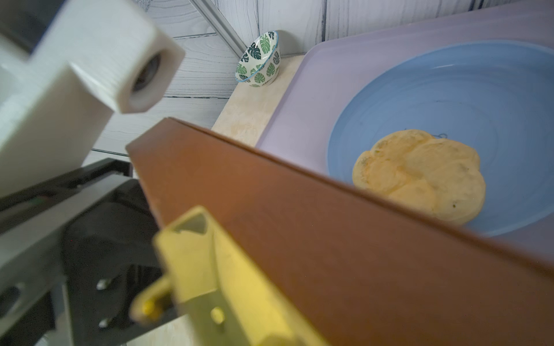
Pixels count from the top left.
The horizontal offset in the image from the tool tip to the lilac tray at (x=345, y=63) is 11.4 centimeters to the right.
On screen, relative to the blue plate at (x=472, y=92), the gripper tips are lower.
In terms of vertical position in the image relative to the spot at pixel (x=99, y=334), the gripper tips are further up.
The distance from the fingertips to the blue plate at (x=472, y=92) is 25.5 centimeters.
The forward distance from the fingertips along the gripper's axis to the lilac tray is 30.6 centimeters.
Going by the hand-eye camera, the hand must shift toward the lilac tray up.
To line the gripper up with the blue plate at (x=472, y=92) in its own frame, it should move 19.3 centimeters to the right and 7.9 centimeters up.
